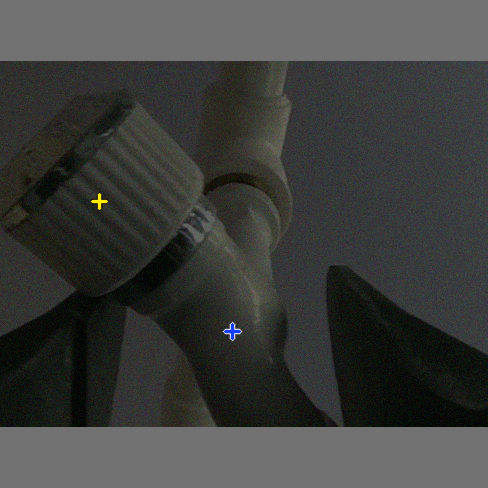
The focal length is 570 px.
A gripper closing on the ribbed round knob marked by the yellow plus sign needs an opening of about 3.6 cm.
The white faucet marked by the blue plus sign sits 11.8 cm from the camera.
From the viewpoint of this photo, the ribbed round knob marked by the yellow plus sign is 10.5 cm away.
